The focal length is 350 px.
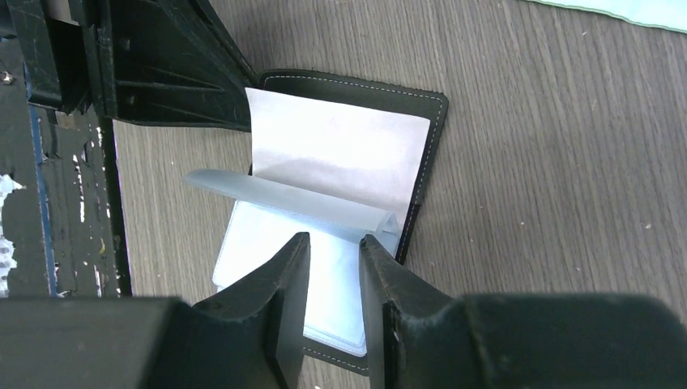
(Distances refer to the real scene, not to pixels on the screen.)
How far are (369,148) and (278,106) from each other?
5.5 cm

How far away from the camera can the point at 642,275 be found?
16.1cm

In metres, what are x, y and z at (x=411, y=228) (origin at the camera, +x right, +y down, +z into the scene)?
(0.039, 0.016, 0.187)

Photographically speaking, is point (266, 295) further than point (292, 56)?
No

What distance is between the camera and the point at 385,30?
195 millimetres

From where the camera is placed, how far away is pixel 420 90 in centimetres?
18.8

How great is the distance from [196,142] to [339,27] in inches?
4.53

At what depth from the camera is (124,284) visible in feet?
0.798

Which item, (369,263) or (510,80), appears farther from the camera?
(510,80)

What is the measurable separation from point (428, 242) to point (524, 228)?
4.7 cm

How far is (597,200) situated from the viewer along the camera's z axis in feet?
0.544

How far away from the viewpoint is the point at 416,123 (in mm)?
181

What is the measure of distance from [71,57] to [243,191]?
9.0 cm

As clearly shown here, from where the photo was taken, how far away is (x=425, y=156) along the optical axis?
0.183m

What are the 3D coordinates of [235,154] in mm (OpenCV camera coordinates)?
(-65, -28, 220)

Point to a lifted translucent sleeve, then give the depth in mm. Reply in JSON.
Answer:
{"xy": [283, 194], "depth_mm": 184}

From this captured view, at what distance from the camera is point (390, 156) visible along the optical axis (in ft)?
0.603

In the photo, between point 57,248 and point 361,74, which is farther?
point 57,248
